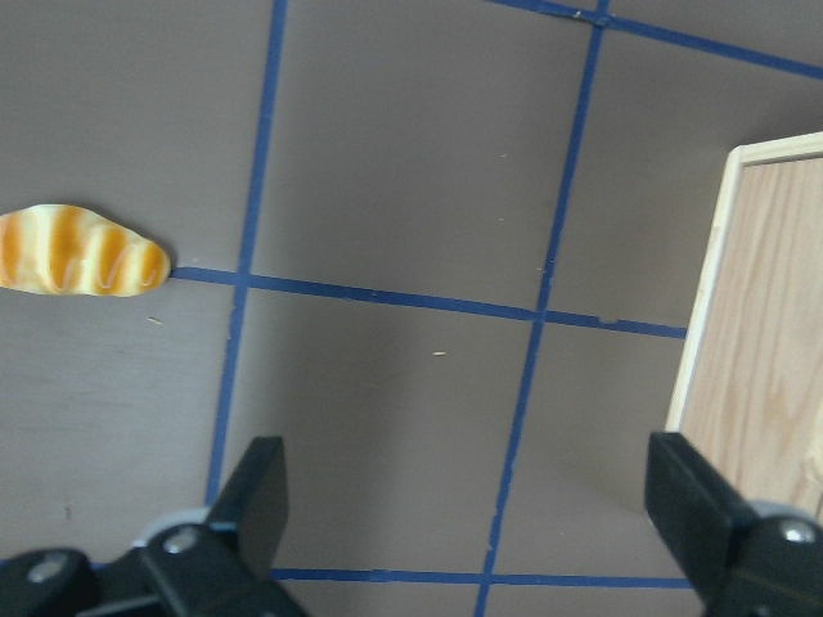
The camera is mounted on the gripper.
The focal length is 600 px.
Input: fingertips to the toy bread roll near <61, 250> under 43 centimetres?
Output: Yes.
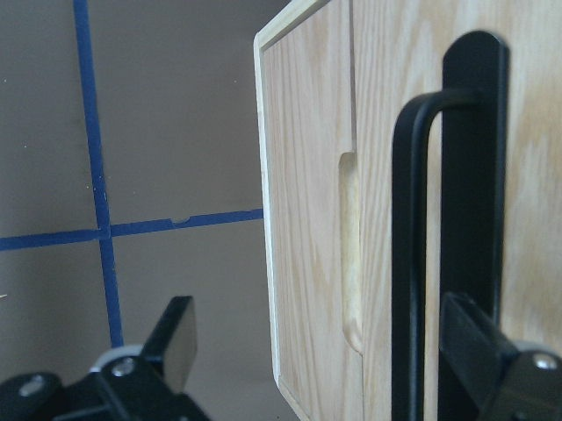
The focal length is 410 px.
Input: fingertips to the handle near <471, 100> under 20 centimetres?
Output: Yes.
